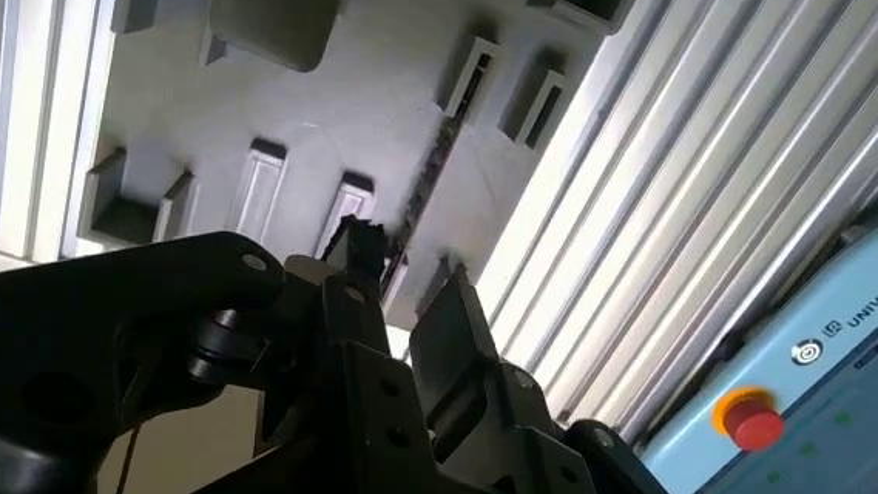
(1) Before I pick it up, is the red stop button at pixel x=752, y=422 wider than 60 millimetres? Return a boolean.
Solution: false
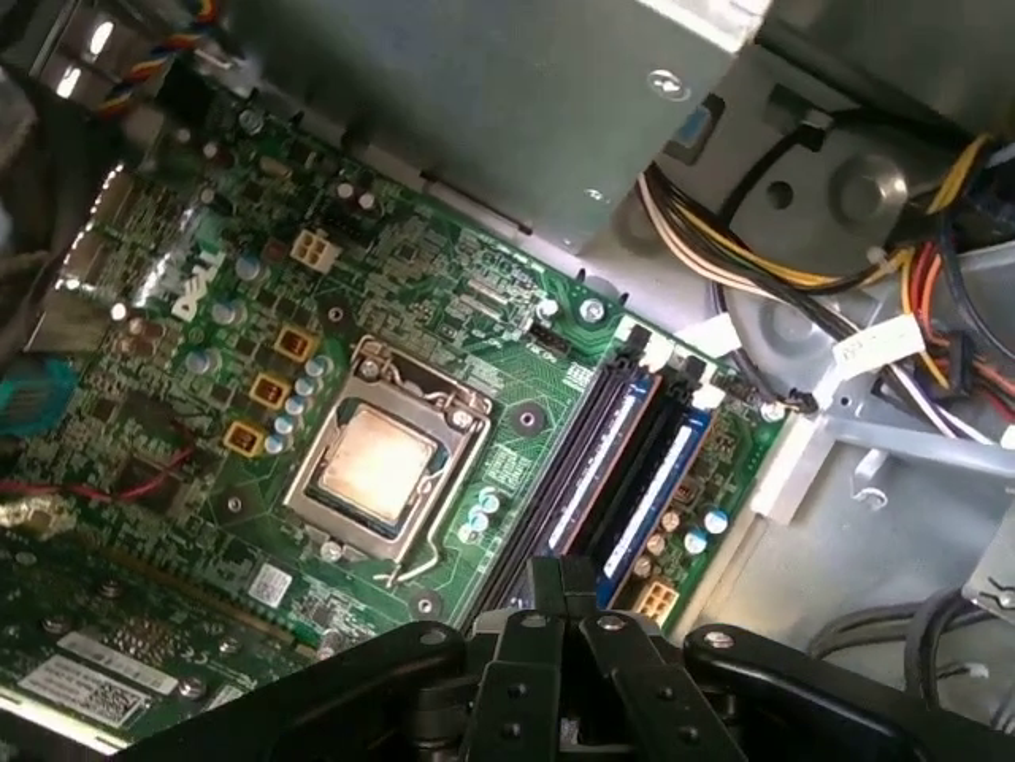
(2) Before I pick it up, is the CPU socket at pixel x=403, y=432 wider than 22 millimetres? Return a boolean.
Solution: true
